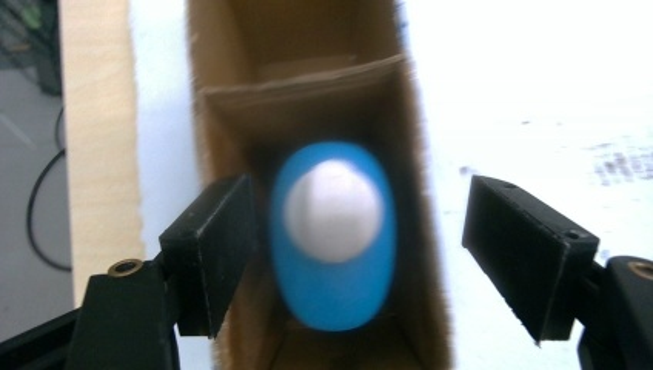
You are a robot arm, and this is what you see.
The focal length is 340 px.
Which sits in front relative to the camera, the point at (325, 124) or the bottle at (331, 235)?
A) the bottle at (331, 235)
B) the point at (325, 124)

A)

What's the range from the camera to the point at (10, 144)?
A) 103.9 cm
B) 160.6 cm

A)

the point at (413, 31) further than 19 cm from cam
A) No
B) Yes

B)

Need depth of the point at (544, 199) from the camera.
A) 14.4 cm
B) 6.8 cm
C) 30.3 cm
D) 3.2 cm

C)

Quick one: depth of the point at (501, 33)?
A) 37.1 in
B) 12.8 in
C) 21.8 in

B)

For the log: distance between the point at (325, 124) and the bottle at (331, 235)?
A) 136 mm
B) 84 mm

B)

